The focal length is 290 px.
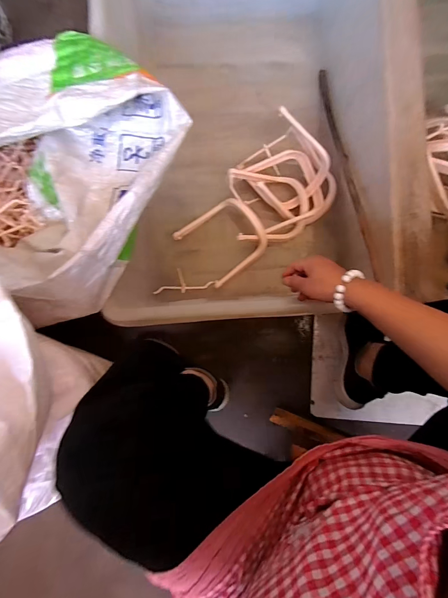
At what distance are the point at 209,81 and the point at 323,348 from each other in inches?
30.90

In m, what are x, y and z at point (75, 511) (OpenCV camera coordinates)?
(-0.141, 0.202, 0.277)

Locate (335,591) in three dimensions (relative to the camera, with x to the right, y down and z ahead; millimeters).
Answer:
(75, 196, 195)

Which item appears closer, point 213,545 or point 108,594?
point 213,545

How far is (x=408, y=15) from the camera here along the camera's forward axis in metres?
0.52

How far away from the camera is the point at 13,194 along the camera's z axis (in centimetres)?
61.2

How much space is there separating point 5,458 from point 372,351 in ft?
1.97

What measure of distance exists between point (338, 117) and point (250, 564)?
891mm

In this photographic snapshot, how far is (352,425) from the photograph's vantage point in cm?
73.7

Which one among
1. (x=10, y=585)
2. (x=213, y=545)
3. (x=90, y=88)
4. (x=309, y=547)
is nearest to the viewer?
(x=309, y=547)

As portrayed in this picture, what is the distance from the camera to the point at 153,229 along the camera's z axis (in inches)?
28.00

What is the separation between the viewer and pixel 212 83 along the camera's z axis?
0.81 meters

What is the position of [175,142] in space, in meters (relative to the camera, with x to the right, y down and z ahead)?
(-0.076, -0.247, 0.460)

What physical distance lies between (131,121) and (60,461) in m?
0.53

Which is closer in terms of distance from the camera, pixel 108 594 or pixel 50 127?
pixel 50 127

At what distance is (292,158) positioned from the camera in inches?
28.50

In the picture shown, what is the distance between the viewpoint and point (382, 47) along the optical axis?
547mm

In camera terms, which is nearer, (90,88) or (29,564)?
(90,88)

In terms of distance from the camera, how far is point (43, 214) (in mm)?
592

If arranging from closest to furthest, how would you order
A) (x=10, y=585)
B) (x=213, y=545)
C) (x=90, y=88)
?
1. (x=213, y=545)
2. (x=90, y=88)
3. (x=10, y=585)

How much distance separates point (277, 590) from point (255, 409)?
0.52 meters

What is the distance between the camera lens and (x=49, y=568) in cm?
73.0

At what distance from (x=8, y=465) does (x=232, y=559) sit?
256 mm
